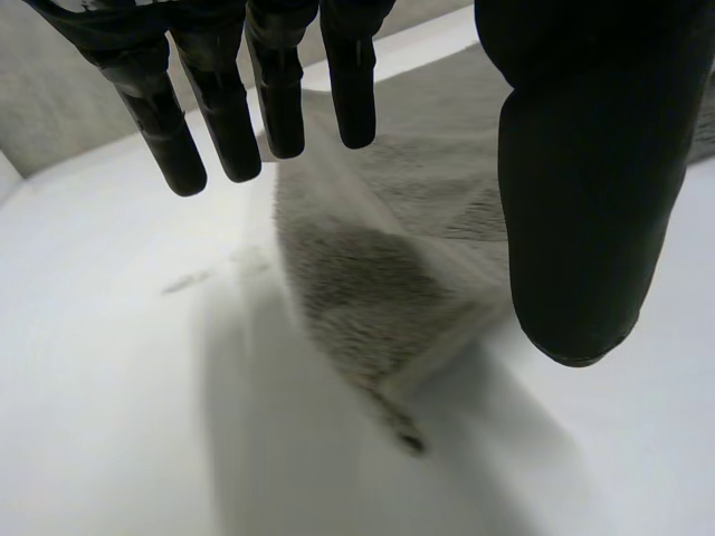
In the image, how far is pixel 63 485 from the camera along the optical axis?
16.4 centimetres

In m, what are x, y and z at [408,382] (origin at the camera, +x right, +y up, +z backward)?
(0.018, -0.041, -0.161)

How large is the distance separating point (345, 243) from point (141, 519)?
0.495 ft

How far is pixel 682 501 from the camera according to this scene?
11.5cm

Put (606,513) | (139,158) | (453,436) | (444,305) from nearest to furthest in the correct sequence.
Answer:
(606,513) → (453,436) → (444,305) → (139,158)

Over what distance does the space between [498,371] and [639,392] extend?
4.4 centimetres

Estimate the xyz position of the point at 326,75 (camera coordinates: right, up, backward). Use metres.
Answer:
(-0.047, 0.289, -0.643)

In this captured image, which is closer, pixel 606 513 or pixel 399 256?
pixel 606 513

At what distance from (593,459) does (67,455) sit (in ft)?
0.633

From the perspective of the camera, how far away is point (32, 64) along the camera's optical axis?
627 mm

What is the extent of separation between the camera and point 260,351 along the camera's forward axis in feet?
0.625

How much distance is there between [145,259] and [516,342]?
0.242m

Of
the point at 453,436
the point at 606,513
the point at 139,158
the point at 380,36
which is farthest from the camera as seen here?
the point at 380,36

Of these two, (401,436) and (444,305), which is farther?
(444,305)

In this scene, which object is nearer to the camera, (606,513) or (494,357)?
(606,513)

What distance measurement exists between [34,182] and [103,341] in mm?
538

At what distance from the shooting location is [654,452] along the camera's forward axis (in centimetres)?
12.6

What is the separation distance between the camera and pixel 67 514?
15.4 cm

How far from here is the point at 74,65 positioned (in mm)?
643

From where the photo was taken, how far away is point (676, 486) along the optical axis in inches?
4.66

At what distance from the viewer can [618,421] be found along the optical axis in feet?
0.443

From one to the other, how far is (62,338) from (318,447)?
0.182 meters

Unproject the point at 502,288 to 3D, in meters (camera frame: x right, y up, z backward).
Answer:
(0.061, -0.007, -0.185)
